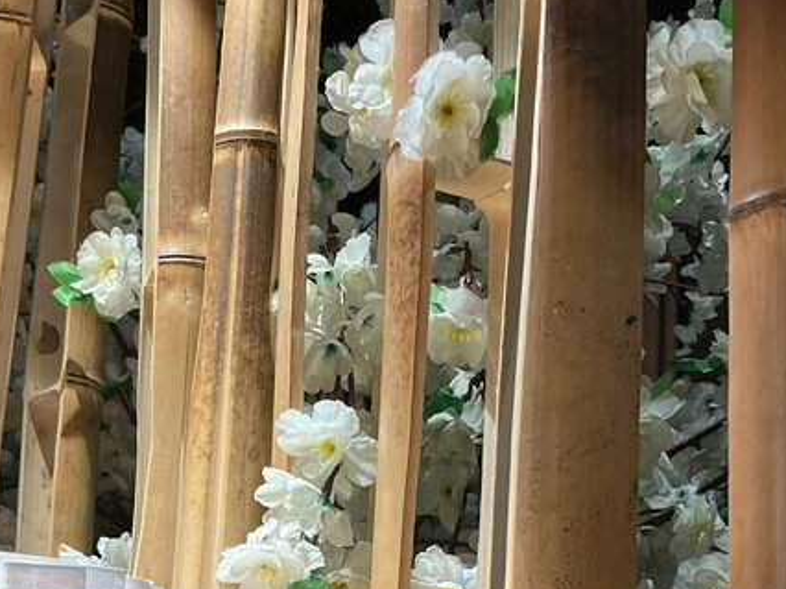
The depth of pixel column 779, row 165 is 0.970 meters.
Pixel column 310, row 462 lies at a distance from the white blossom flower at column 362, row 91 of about 0.189 meters.
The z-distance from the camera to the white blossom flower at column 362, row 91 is 1.199 meters.
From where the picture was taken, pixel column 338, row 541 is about 1.192 meters away.
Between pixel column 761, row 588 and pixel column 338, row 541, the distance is 0.288 meters.
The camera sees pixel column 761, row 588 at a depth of 0.959 meters.
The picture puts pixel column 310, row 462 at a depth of 1.181 meters.
